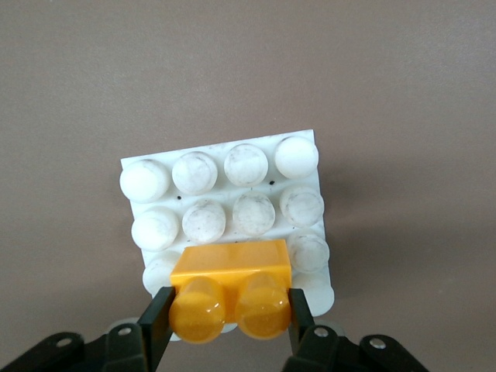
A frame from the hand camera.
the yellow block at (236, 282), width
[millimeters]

55 millimeters

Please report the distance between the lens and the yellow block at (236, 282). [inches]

6.0 inches

